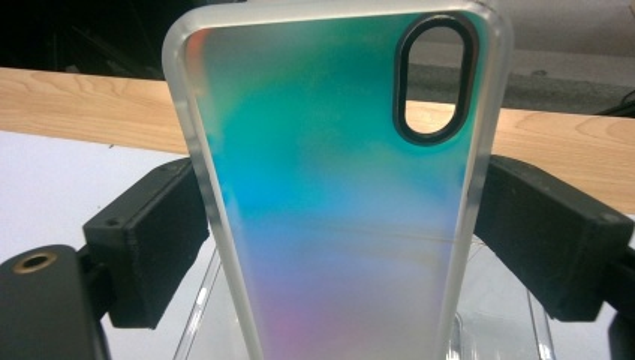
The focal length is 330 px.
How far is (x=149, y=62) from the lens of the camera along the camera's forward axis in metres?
1.450

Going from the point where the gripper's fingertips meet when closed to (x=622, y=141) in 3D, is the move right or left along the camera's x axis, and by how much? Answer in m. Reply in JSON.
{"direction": "right", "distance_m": 0.216}

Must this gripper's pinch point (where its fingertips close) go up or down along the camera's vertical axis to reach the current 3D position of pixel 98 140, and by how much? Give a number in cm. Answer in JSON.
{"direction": "up", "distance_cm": 4.2}

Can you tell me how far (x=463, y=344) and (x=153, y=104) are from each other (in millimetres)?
316

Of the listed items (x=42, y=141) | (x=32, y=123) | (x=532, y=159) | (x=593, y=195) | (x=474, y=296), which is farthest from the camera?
(x=32, y=123)

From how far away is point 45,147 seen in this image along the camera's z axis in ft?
0.846

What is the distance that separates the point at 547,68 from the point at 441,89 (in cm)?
49.6

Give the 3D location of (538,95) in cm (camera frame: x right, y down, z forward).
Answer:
(86.9, -33.1, 126.8)

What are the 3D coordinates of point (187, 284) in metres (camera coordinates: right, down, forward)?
(-0.071, 0.058, 0.180)

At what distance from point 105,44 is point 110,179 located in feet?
4.607

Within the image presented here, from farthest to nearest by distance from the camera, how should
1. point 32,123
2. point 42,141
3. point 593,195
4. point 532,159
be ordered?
point 32,123 > point 42,141 > point 532,159 > point 593,195

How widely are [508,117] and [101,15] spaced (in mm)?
1514

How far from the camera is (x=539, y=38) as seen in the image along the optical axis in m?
1.488

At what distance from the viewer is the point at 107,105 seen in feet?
1.045

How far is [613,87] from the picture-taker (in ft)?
4.123

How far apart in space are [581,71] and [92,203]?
1.722 m

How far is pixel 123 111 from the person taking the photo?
0.310 m

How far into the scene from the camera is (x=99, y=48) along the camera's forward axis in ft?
4.276

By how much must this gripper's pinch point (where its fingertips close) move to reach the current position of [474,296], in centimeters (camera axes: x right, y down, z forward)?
(7.0, 5.2, 5.1)

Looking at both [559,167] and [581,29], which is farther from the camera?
[581,29]

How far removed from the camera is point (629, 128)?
0.800 feet

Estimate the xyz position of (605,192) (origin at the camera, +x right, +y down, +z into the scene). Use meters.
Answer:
(0.192, 0.009, 0.215)

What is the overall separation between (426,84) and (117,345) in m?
1.350

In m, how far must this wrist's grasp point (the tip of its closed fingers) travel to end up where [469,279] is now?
0.100

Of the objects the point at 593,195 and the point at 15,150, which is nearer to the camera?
the point at 593,195

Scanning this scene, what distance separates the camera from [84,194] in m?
0.226
